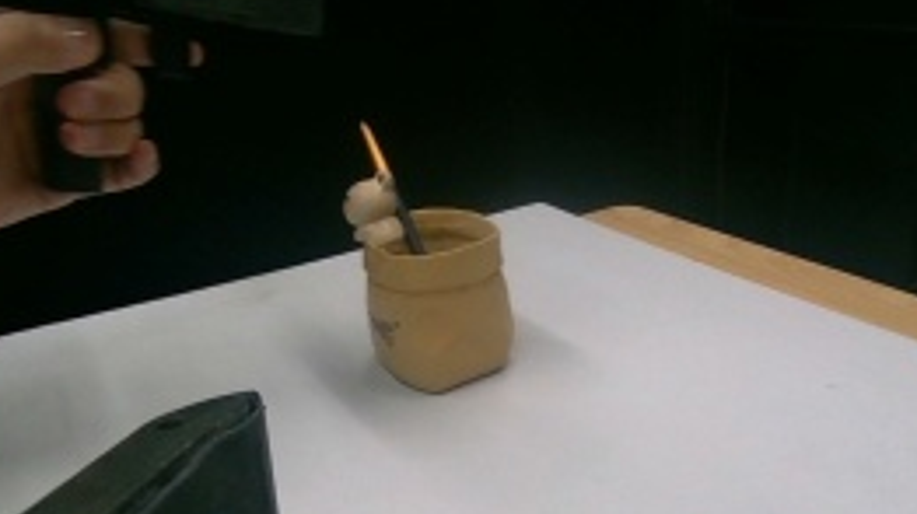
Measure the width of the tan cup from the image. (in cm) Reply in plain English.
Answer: Looks like 7.2 cm.
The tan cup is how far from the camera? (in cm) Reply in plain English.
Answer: 37.5 cm or so.
